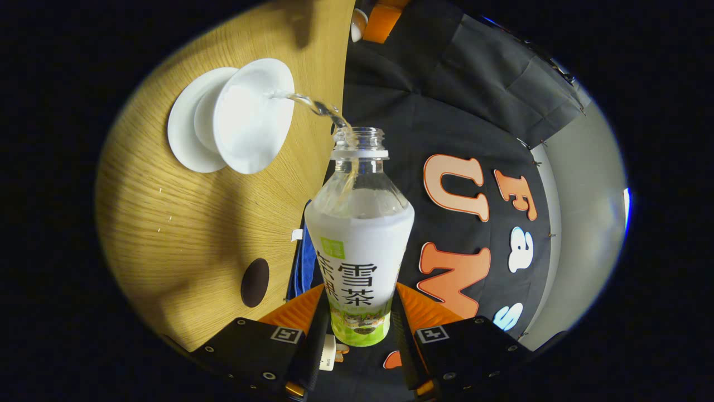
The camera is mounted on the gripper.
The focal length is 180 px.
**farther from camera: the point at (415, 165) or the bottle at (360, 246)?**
the point at (415, 165)

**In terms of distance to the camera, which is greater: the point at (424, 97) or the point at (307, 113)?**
the point at (424, 97)

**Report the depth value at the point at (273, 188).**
270 mm

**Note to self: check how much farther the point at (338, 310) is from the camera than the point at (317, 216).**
27 mm

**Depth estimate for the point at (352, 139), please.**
83 mm

